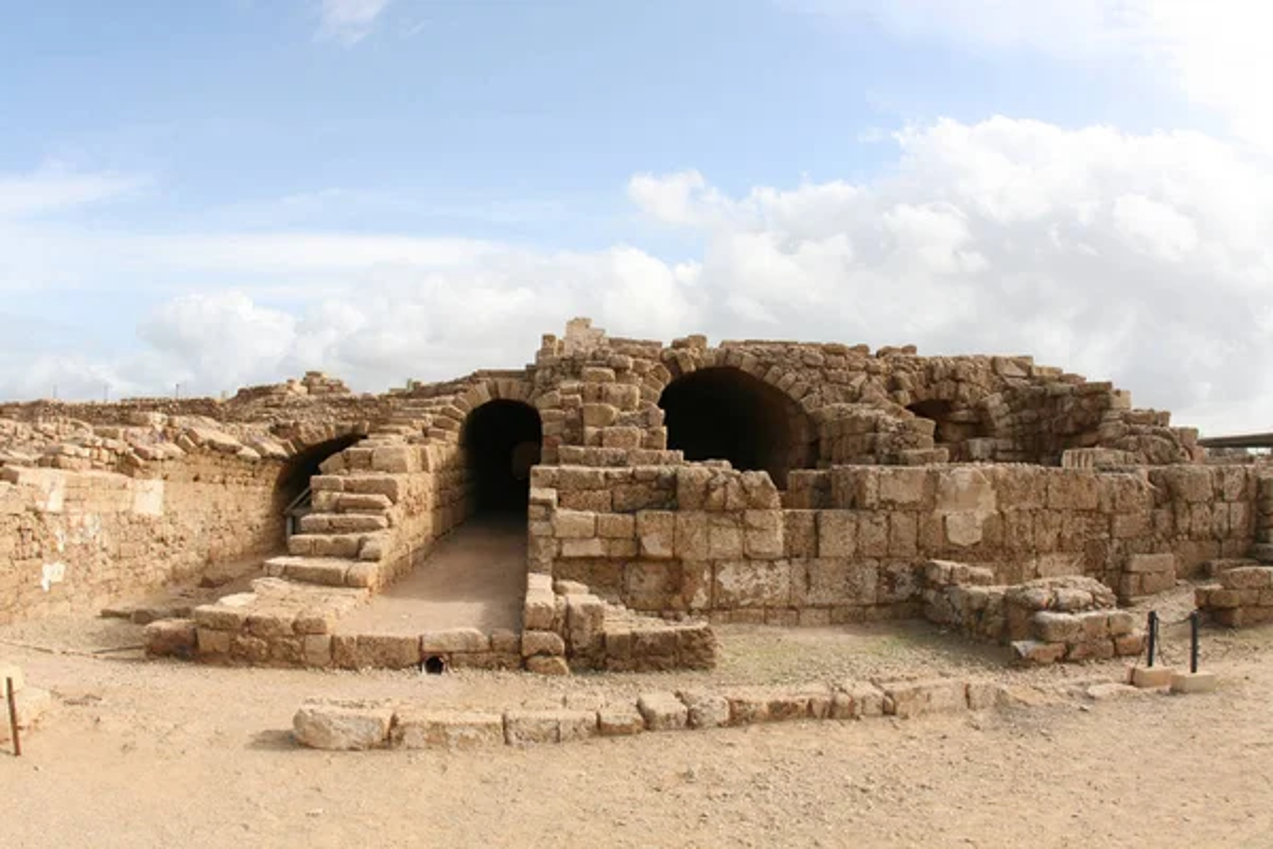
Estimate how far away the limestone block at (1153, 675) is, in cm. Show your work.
Endpoints: (1128, 676), (1172, 677)
True size ≈ 30.7 cm
Size in pixels = sqrt((1172 - 1128)^2 + (677 - 676)^2) = 44 px
Focal length ≈ 940 px
Distance from the camera = focal length * true size / size in pixels = 940 * 30.7 / 44 = 655.9 cm
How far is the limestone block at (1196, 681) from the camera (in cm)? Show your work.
Endpoints: (1170, 683), (1216, 682)
True size ≈ 32.2 cm
Size in pixels = sqrt((1216 - 1170)^2 + (683 - 682)^2) = 46 px
Distance from the camera = focal length * true size / size in pixels = 940 * 32.2 / 46 = 658.0 cm
